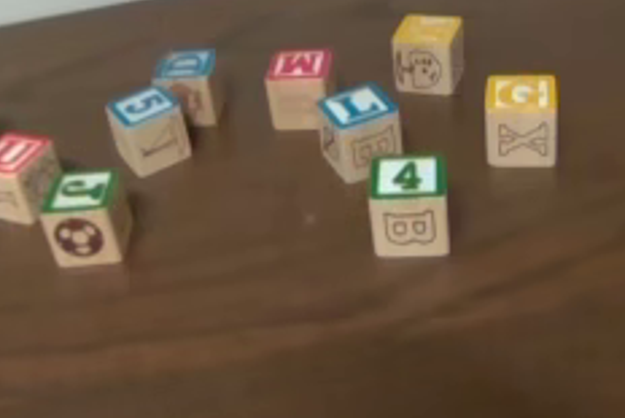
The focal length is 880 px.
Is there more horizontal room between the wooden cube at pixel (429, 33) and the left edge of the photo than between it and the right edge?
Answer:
yes
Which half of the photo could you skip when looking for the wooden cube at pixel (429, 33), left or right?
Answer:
left
